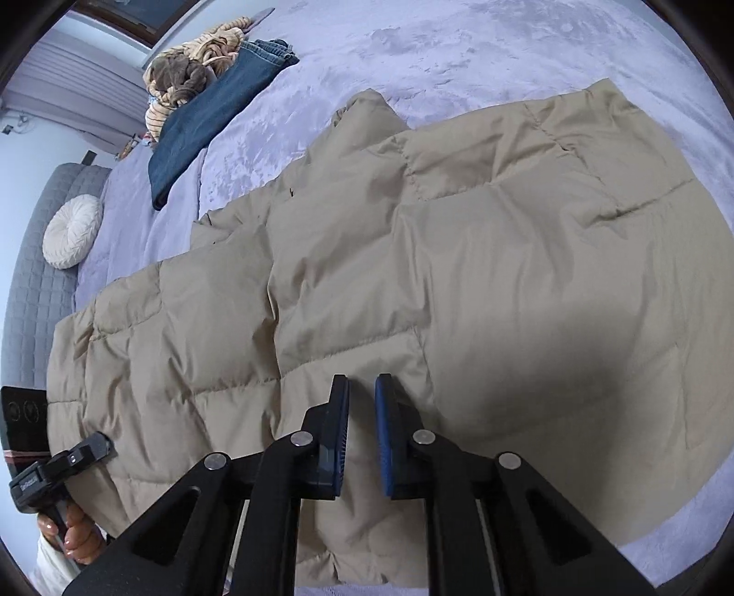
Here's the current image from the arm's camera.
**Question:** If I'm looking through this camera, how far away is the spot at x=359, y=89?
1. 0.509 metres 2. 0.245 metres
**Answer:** 2

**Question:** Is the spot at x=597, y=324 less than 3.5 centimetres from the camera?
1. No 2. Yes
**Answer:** 1

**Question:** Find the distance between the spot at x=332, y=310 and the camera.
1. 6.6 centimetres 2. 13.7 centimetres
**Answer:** 2

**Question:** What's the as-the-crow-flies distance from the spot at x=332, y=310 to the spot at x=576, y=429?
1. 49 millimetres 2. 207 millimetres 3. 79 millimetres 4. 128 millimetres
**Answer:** 4

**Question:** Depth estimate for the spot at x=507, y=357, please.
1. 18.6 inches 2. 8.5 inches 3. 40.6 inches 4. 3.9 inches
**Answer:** 4

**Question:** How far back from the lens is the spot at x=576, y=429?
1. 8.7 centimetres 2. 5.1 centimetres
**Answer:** 1

